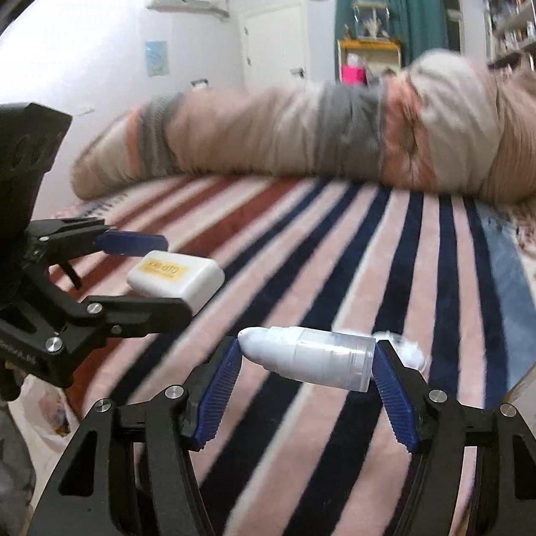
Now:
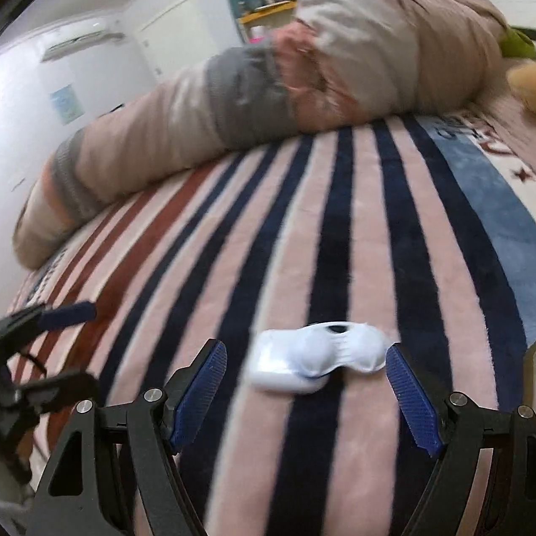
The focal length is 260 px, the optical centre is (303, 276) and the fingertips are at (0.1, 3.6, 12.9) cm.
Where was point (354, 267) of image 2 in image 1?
[410, 308]
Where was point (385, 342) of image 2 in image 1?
[423, 360]
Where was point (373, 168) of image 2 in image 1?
[435, 236]
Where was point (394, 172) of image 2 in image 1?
[449, 245]
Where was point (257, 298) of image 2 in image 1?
[337, 308]
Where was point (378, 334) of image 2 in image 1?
[419, 355]
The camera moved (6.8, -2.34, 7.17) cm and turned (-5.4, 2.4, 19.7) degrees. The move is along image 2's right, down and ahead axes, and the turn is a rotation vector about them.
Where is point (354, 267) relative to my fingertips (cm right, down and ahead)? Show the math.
Match in image 1: (410, 308)
Lens distortion: too large to triangulate
Depth by eye ≈ 20.6 cm
Right of the camera = (x - centre x) · depth / focal length = (354 - 303) · 20.6 / 260 = 4.0 cm
Down from the camera = (y - centre y) · depth / focal length = (267 - 276) · 20.6 / 260 = -0.7 cm
Offset = (right, down, depth) - fingertips = (4.0, -0.7, 20.6) - (0.1, 3.6, 12.9) = (3.9, -4.3, 7.7) cm
Between the fingers? no
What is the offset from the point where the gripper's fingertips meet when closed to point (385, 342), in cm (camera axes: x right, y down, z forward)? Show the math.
Match in image 1: (423, 360)
Lens distortion: significant, but it mostly cancels in the depth
With the camera's turn undone = (423, 360) rotated by (5.4, -2.4, -19.7) degrees = (424, 291)
Disparity in y = 291 - 342 = -51 px
Pixels from centre = 291 - 276 = 15 px
Depth = (focal length · move down - pixels from centre · move ahead) / disparity = (260 · (-2.34) - 15 · 7.17) / (-51) = (-608.4 - 107.55) / (-51) = -715.95 / (-51) = 14.0 cm
Right of the camera ≈ 4.7 cm
Down from the camera ≈ 3.8 cm
Offset = (right, down, depth) - fingertips = (4.7, 3.8, 14.0) - (0.1, 3.6, 12.9) = (4.6, 0.2, 1.1) cm
Between the fingers? maybe
